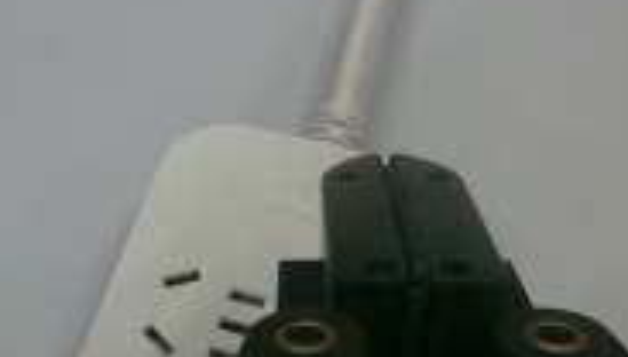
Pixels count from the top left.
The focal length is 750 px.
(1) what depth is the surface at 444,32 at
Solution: 0.223 meters
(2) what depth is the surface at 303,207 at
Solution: 0.159 meters
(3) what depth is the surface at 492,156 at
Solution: 0.202 meters
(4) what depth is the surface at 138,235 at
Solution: 0.156 meters
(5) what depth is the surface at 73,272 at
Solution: 0.185 meters
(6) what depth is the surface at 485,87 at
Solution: 0.213 meters
